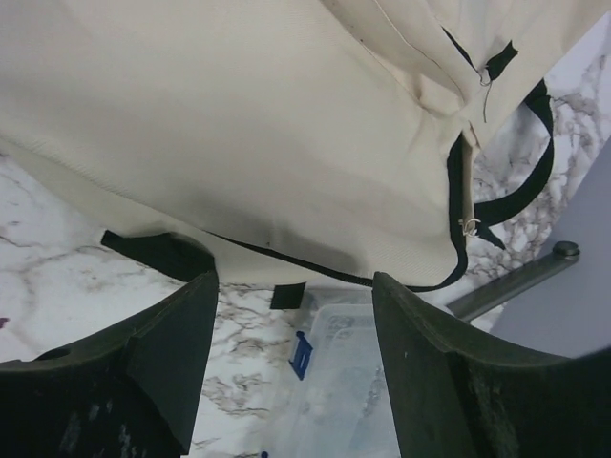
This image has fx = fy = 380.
I want the depth gap: how far behind the bag at (240,125) is the box at (348,383)? Give it in meters. Answer in JSON.
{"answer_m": 0.137}
Say the depth of the surface at (267,387). Give it in meters. Answer in JSON.
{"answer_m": 0.316}
how far between the box at (348,383) and the surface at (98,264)
Give it in meters. Answer in JSON.
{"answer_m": 0.216}
What's the range from the camera to the surface at (5,266)? Give it in meters. Answer in JSON.
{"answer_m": 0.200}
What's the distance from my viewpoint to the surface at (98,264)? Give it in meters. Answer in JSON.
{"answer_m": 0.221}
What is the distance between the camera and the surface at (284,131)? Give it in meters. Answer in JSON.
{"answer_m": 0.197}
From the camera's viewpoint, is the surface at (75,131) closer in than the surface at (10,289)? Answer in JSON.
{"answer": true}
Roughly how far is the surface at (5,266) from the bag at (240,125) in the actual scene? Give it in meters. Answer in JSON.
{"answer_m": 0.150}
